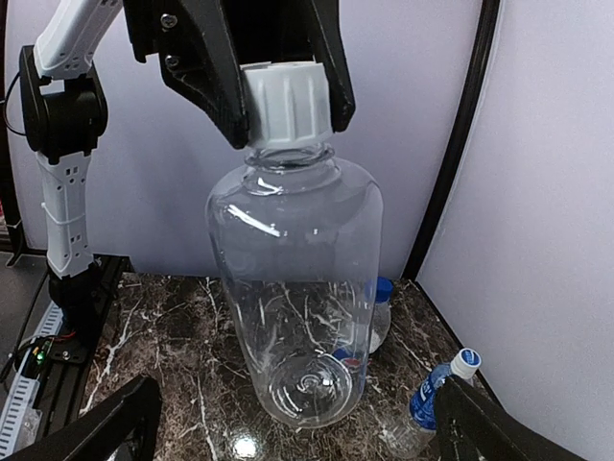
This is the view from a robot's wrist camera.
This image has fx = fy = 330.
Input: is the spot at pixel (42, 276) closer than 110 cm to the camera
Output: yes
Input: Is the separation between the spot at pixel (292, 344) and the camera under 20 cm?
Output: yes
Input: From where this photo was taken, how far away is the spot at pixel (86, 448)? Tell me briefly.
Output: Approximately 5.4 cm.
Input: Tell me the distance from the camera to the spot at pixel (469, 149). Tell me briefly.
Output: I'd estimate 67.2 cm.
